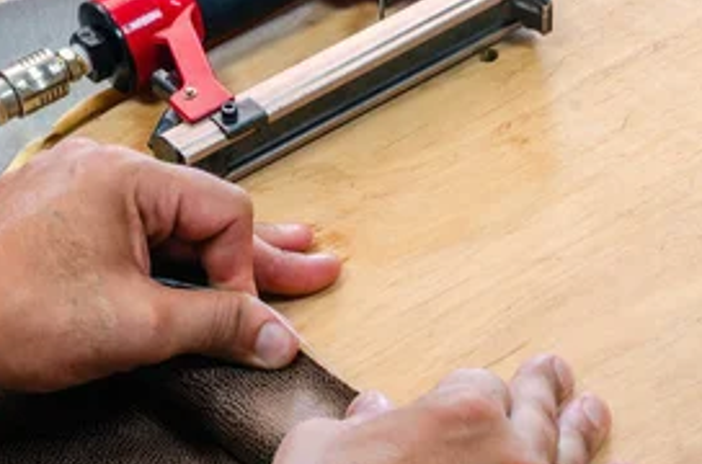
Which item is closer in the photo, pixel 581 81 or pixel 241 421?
pixel 241 421

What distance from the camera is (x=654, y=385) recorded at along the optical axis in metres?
0.79

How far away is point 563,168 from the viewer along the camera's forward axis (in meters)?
0.92

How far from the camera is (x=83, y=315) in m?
0.78

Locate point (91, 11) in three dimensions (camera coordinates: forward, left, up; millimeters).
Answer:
(977, 173, 148)

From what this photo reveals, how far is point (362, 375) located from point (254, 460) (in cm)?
8

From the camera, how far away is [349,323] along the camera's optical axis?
847mm

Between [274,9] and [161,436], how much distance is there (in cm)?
35

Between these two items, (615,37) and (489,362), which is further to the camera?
(615,37)

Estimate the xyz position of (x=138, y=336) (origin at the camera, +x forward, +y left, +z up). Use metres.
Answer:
(0.79, 0.12, -0.06)

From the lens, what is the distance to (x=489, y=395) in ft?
2.32

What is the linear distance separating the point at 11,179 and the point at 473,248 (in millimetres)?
277

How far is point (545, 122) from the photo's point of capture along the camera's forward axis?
3.15 feet

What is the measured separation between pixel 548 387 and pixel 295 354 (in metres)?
0.15

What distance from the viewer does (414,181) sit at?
93cm

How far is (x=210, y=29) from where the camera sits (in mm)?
1020

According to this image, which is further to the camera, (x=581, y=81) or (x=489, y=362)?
(x=581, y=81)

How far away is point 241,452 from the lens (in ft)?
2.65

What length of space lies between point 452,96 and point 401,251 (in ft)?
0.51

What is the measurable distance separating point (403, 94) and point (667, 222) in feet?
0.73

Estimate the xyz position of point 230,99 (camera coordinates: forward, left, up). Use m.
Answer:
(0.94, 0.08, 0.09)
